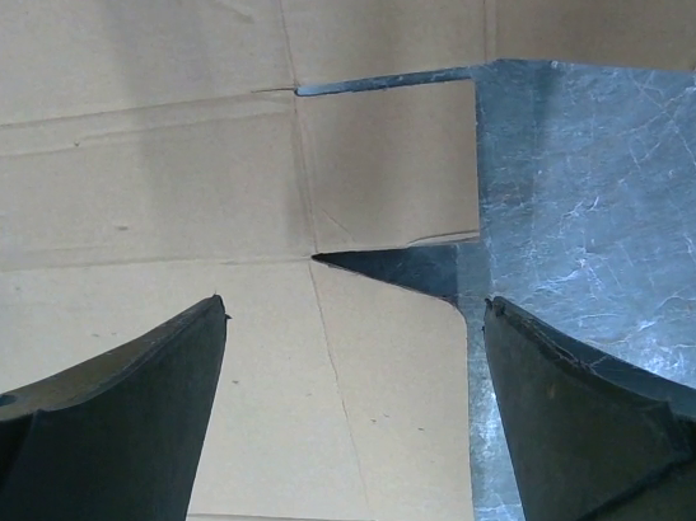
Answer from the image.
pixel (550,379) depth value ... 9.8cm.
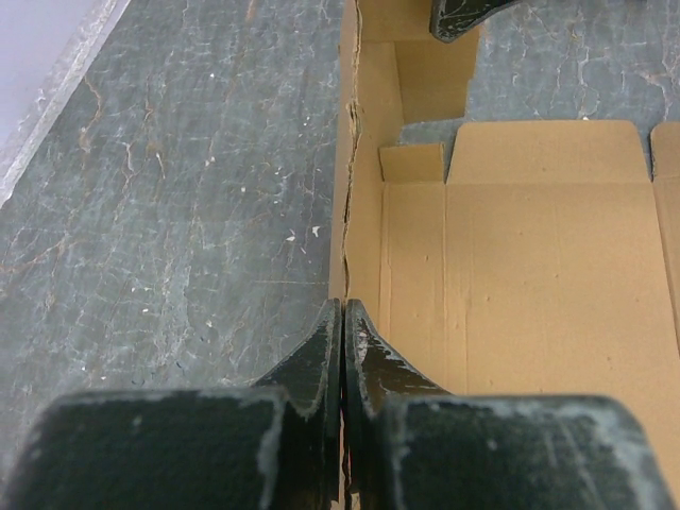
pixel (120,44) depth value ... 49.9cm.
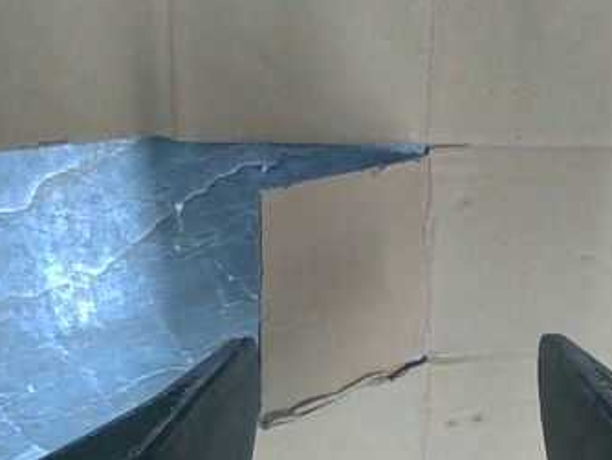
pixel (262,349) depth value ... 18.9cm.
